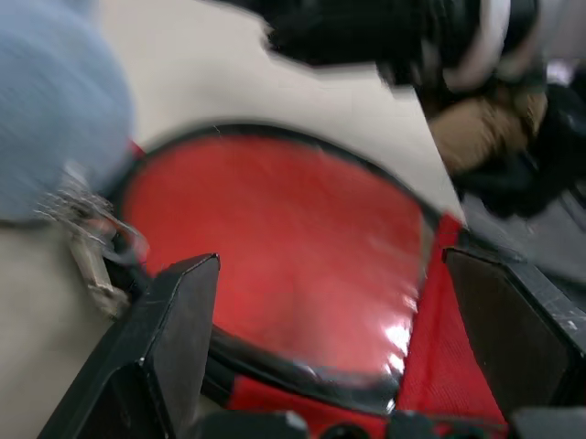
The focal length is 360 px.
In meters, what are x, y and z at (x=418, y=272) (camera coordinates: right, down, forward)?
(0.067, 0.026, 0.189)

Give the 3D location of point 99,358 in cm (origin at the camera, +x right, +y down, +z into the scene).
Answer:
(-3.2, 2.2, 5.8)

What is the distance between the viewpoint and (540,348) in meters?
0.07

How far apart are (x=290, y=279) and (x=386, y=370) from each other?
2.13 inches

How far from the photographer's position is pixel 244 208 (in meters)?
0.18

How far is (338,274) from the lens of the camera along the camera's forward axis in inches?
6.75

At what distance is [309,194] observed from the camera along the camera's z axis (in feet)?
0.69

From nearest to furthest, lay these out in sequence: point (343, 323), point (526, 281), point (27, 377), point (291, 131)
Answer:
point (526, 281) < point (27, 377) < point (343, 323) < point (291, 131)

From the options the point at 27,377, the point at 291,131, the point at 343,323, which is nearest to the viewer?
the point at 27,377

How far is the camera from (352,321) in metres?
0.15

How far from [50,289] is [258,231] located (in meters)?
0.09

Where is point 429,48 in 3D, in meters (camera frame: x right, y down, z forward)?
(0.066, -0.084, 0.170)

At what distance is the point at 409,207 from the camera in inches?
9.04

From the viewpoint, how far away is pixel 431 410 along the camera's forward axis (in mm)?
134

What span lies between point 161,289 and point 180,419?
2.5 centimetres

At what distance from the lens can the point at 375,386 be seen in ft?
0.44

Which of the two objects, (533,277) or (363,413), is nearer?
(533,277)

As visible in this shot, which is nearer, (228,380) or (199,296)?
(199,296)

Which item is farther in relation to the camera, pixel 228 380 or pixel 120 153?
pixel 120 153

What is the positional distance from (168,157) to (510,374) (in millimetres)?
171

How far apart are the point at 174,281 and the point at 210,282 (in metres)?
0.02

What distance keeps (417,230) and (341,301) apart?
0.273ft

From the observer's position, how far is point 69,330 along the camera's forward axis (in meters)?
0.12
